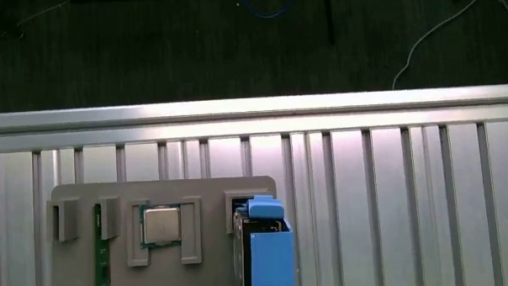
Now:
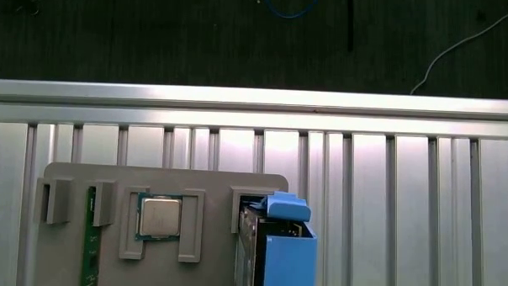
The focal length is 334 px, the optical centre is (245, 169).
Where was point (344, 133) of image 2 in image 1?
[323, 131]
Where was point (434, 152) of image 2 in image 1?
[407, 141]
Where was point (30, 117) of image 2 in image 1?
[33, 145]
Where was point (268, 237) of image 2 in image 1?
[252, 234]
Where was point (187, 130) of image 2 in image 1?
[179, 143]
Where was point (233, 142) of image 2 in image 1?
[222, 150]
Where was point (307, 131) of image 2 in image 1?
[288, 133]
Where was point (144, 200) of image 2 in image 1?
[145, 211]
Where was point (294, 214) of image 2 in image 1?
[271, 213]
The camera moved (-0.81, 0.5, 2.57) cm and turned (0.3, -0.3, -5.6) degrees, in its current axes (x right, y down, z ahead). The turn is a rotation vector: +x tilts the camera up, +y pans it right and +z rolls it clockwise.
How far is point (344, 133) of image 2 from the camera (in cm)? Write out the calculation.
Match in image 1: (323, 131)
Lens distortion: small
Without the rotation = (323, 131) rotated by (-0.3, 0.3, 5.6) degrees = (328, 141)
Shift in x = 328 - 344 = -16 px
Pixels from centre = 328 - 245 = 83 px
Depth = (focal length * move right - pixels from centre * move ahead) / shift = (334 * (-0.81) - 83 * 2.57) / (-16) = (-270.54 - 213.31) / (-16) = -483.85 / (-16) = 30.2 cm
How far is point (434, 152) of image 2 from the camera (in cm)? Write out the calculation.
Match in image 1: (407, 141)
Lens distortion: small
Without the rotation = (407, 141) rotated by (-0.3, 0.3, 5.6) degrees = (411, 159)
Shift in x = 411 - 434 = -23 px
Pixels from centre = 411 - 245 = 166 px
Depth = (focal length * move right - pixels from centre * move ahead) / shift = (334 * (-0.81) - 166 * 2.57) / (-23) = (-270.54 - 426.62) / (-23) = -697.16 / (-23) = 30.3 cm
